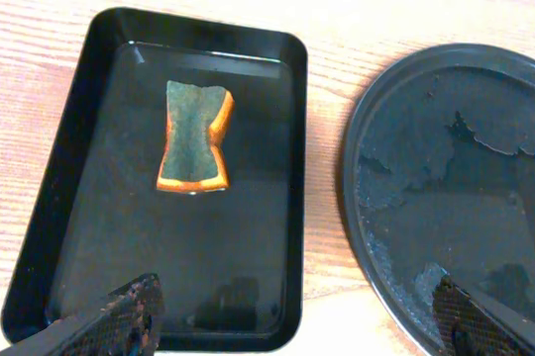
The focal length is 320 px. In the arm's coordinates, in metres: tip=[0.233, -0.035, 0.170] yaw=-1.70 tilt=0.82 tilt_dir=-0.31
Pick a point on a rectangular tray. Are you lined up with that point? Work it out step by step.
Rectangular tray: pixel (88, 148)
Spot straight below the gripper: (255, 294)
Error right in the image ≈ -0.148 m
Error up in the image ≈ 0.115 m
Image right, in the arm's axes = (cos(yaw), sin(yaw)) = (cos(-1.70), sin(-1.70)) = (-0.129, -0.992)
Image up, in the arm's axes = (-sin(yaw), cos(yaw)) = (0.992, -0.129)
Move = error right × image right + error up × image up = -0.148 × (-0.129, -0.992) + 0.115 × (0.992, -0.129) = (0.133, 0.132) m
Target = tip + move = (0.233, -0.035) + (0.133, 0.132) = (0.366, 0.097) m
Distance to move = √(0.133² + 0.132²) = 0.187 m
Lined up (within 0.02 m)? 0.187 ≥ 0.02, so no
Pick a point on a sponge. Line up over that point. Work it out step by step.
Sponge: pixel (194, 138)
Spot straight below the gripper: (255, 294)
Error right in the image ≈ -0.058 m
Error up in the image ≈ 0.120 m
Image right, in the arm's axes = (cos(yaw), sin(yaw)) = (cos(-1.70), sin(-1.70)) = (-0.129, -0.992)
Image up, in the arm's axes = (-sin(yaw), cos(yaw)) = (0.992, -0.129)
Move = error right × image right + error up × image up = -0.058 × (-0.129, -0.992) + 0.120 × (0.992, -0.129) = (0.127, 0.042) m
Target = tip + move = (0.233, -0.035) + (0.127, 0.042) = (0.360, 0.007) m
Distance to move = √(0.127² + 0.042²) = 0.134 m
Lined up to begin with (within 0.02 m)? 0.134 ≥ 0.02, so no
